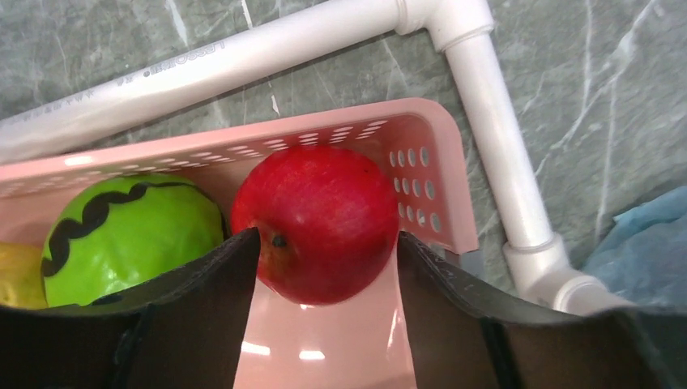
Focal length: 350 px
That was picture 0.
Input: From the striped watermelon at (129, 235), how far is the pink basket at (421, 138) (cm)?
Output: 12.5
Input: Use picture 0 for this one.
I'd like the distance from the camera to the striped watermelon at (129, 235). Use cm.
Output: 13.8
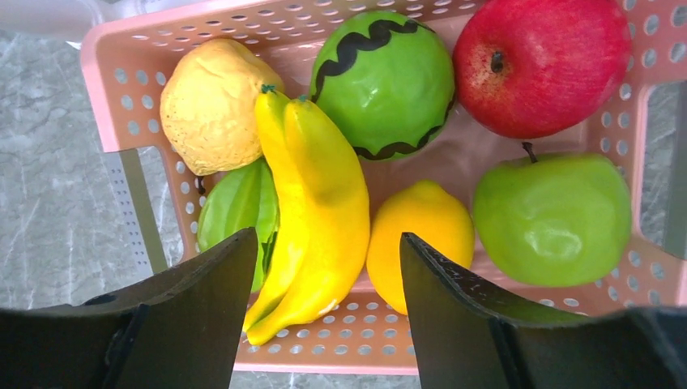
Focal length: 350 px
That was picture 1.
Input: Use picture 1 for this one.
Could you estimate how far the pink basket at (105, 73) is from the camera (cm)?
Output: 19.0
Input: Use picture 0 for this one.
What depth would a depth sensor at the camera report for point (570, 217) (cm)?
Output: 23.4
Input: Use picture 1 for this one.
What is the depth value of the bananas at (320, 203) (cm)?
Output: 18.8
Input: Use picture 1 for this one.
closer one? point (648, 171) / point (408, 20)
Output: point (408, 20)
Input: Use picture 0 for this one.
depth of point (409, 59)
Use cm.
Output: 21.4
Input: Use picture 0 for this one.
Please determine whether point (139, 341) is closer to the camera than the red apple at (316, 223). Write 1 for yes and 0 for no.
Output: 1
